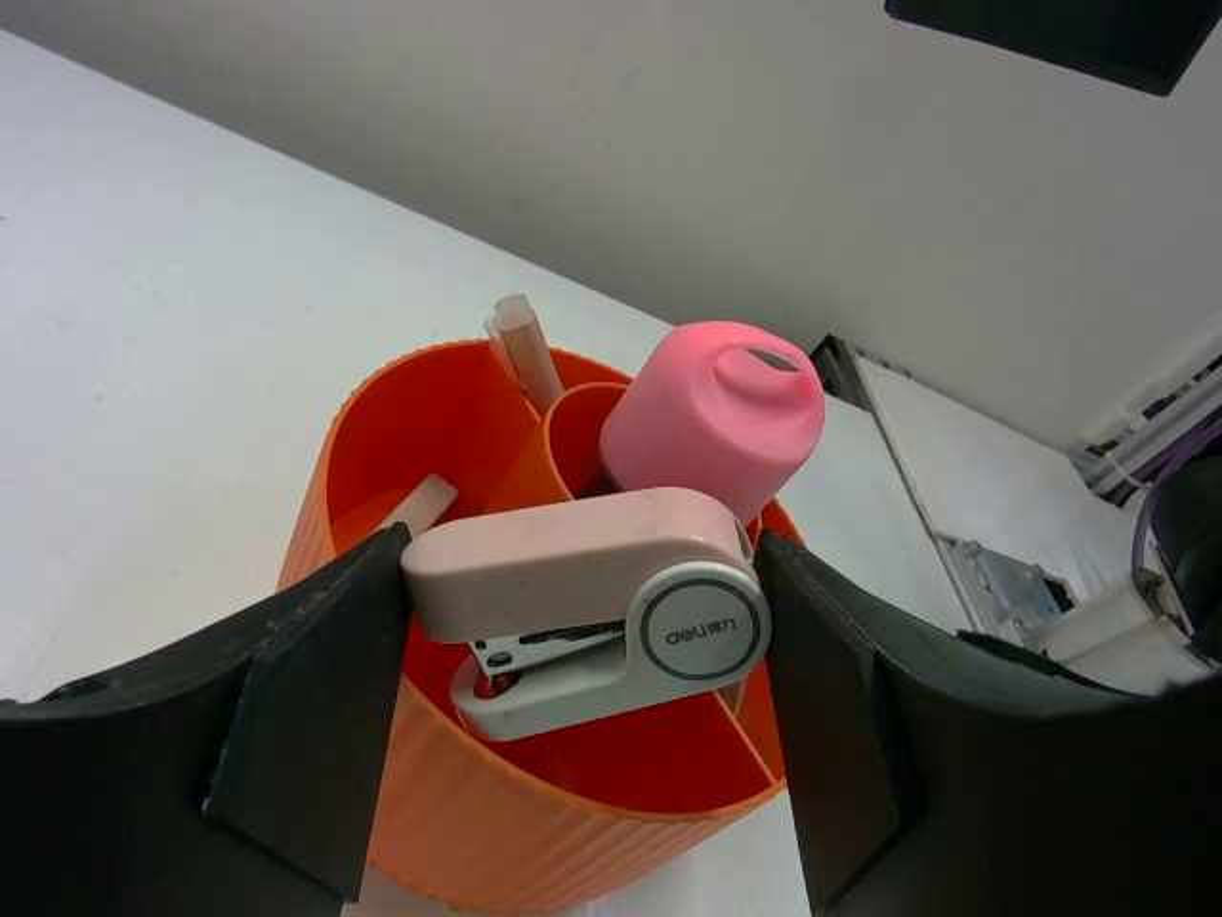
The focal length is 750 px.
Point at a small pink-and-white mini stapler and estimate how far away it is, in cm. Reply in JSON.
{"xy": [604, 606], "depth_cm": 12.9}
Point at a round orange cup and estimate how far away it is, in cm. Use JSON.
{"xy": [541, 822], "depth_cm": 14.6}
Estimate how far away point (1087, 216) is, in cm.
55.1
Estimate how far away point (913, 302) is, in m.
0.597
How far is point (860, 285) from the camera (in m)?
0.583
